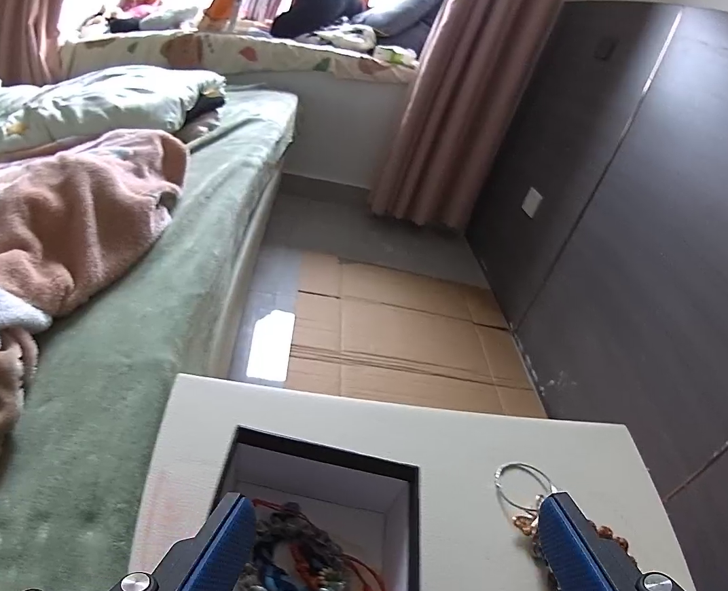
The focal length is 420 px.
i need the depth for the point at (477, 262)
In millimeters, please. 1638 mm.
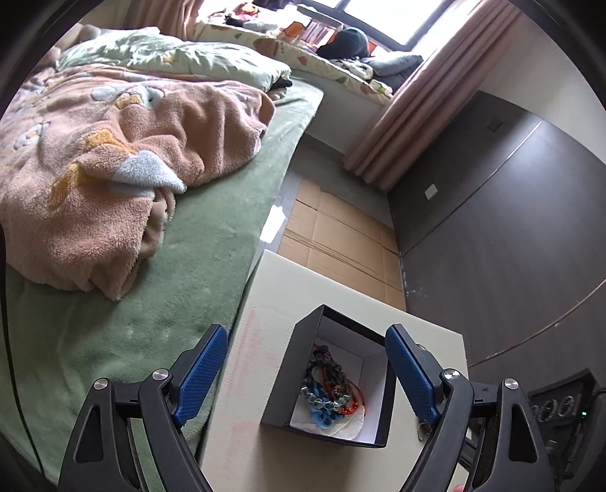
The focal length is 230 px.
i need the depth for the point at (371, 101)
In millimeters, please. 1220 mm.
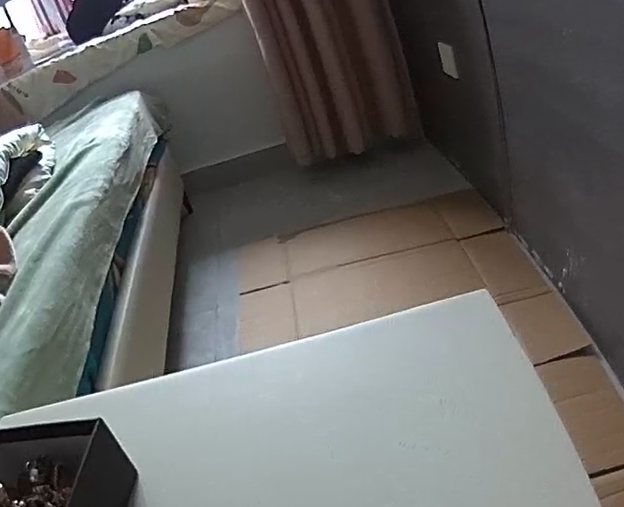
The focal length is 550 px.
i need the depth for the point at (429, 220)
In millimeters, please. 1395 mm.
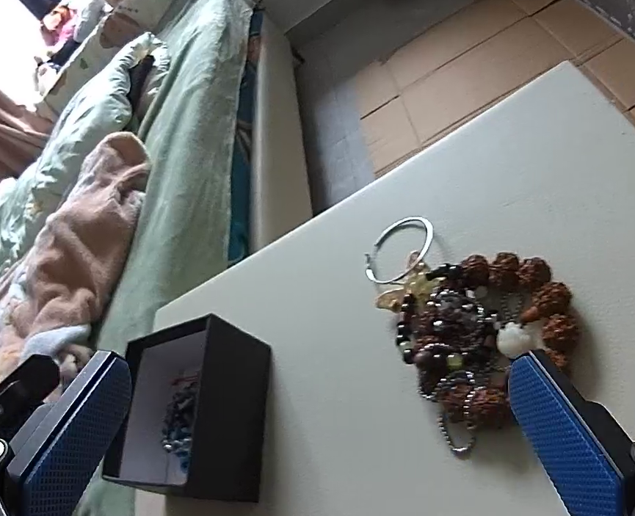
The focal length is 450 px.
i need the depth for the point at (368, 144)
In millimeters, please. 1106 mm.
